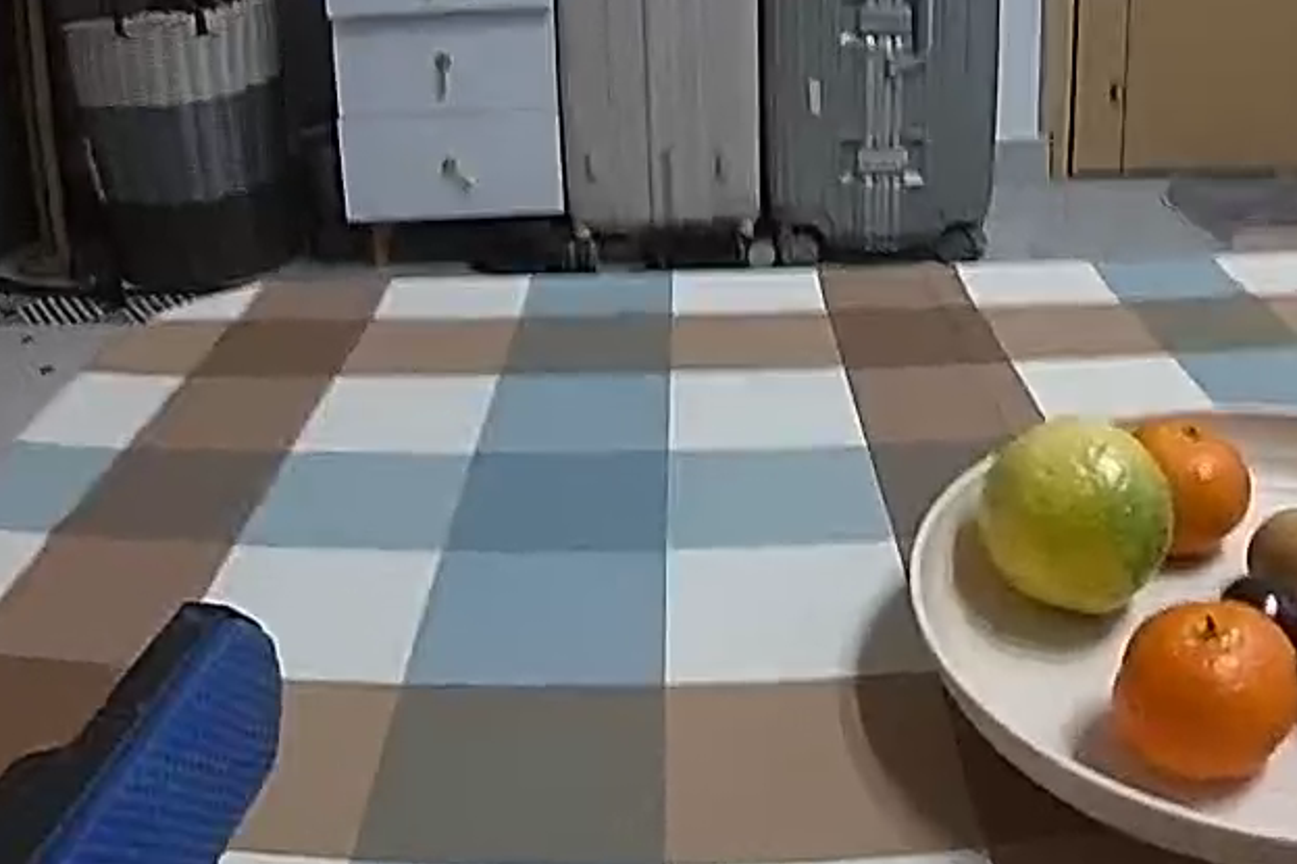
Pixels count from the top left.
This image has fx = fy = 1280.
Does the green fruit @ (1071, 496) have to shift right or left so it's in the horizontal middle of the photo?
left
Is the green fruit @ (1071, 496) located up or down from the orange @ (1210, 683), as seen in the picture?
up
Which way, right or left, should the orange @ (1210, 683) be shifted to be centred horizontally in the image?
left
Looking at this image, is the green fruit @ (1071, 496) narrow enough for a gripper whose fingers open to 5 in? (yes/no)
yes
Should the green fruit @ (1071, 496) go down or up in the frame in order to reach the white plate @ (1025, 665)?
down
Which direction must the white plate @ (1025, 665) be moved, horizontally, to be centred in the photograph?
left
